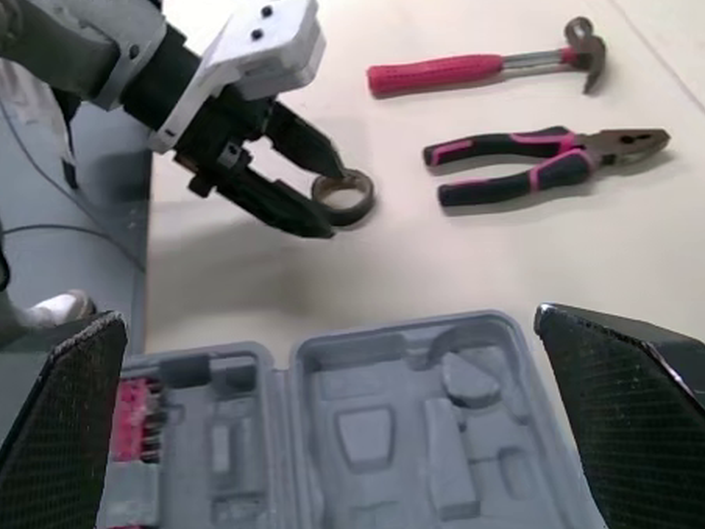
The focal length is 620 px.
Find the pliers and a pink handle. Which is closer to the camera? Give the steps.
Pliers: pixel (573, 155), depth: about 38.2 cm
Pink handle: pixel (386, 80), depth: about 46.6 cm
Depths: 38.2 < 46.6
Closer to the camera: pliers
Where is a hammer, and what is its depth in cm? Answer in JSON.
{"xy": [584, 53], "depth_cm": 44.8}
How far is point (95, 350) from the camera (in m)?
0.087
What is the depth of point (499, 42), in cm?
49.5
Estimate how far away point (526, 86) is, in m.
0.458
